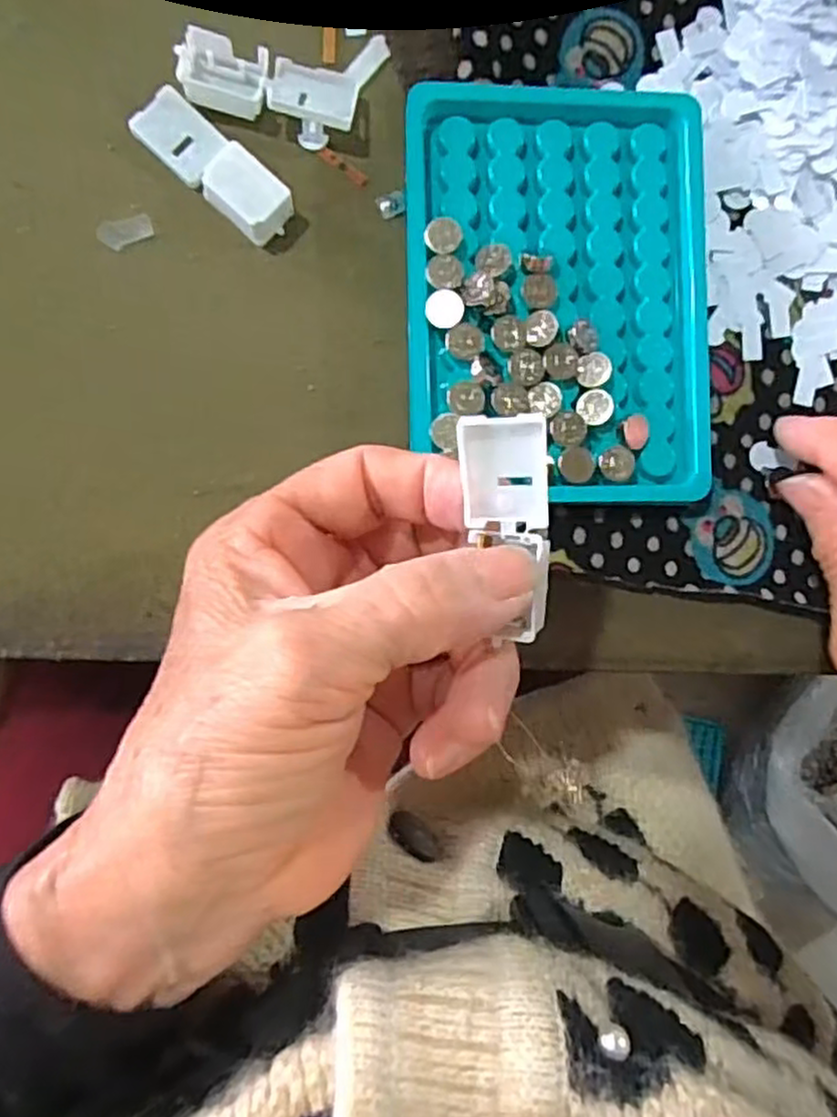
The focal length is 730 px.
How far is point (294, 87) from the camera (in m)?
0.23
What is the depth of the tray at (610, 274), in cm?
23.6
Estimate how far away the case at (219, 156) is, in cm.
23.2
